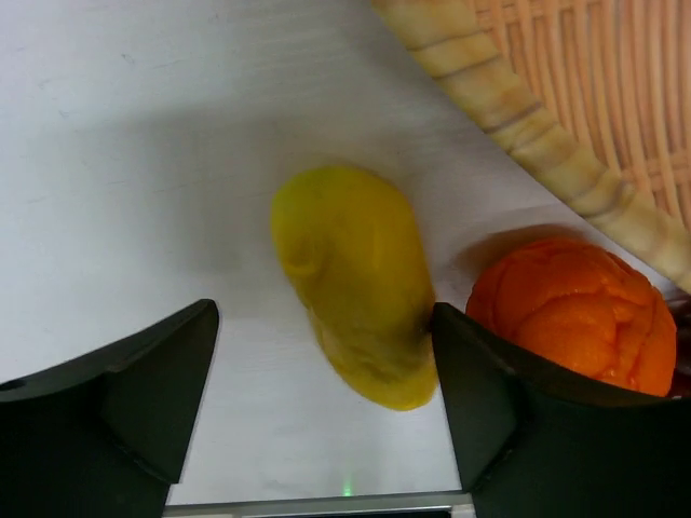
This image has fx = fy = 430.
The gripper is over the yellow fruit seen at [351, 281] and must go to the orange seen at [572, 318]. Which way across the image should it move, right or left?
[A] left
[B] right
B
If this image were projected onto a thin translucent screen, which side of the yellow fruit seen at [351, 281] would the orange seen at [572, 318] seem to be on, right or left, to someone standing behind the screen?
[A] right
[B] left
B
